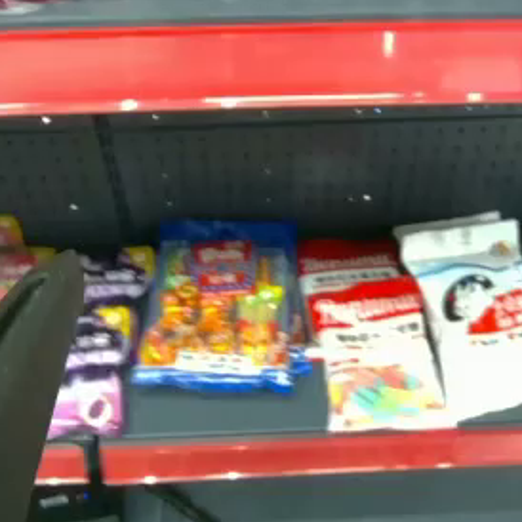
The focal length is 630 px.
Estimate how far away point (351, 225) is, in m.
0.778
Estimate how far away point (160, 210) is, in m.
0.742
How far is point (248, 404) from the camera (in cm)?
62.0
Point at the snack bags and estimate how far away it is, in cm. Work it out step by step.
Pixel: (225, 303)
Endpoints: (149, 304), (298, 308)
Apparent span = √((298 − 149)² + (308 − 304)²) = 149 px
Real span ≈ 16.0 cm
Depth = focal length × real span ÷ apparent span = 630 × 16.0 ÷ 149 = 67.7 cm
